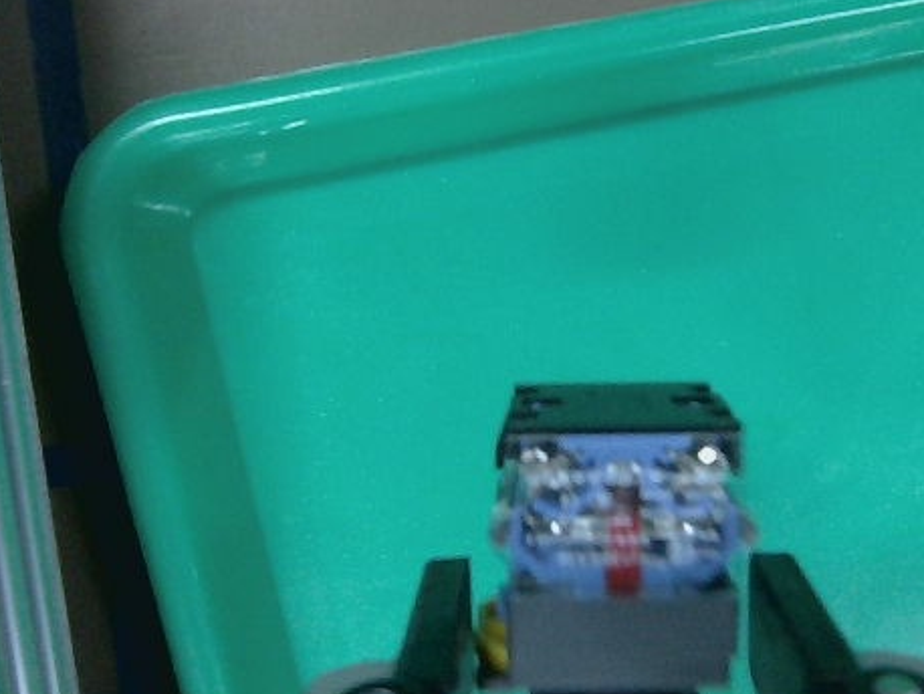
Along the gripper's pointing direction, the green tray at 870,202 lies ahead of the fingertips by 9 cm.
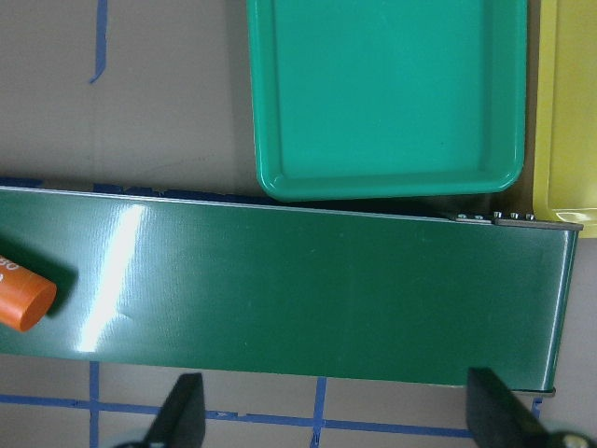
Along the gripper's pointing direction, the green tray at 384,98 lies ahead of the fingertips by 28 cm.
